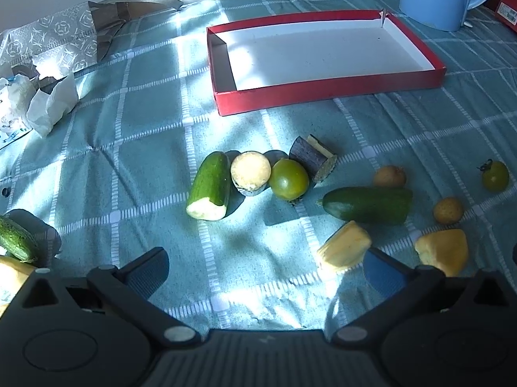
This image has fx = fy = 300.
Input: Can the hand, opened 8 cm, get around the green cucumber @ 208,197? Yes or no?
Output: yes
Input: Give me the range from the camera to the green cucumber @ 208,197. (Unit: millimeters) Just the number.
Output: 238
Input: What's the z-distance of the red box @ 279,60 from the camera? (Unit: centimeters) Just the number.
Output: 39
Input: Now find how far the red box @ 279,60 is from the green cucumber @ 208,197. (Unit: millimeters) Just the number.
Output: 249
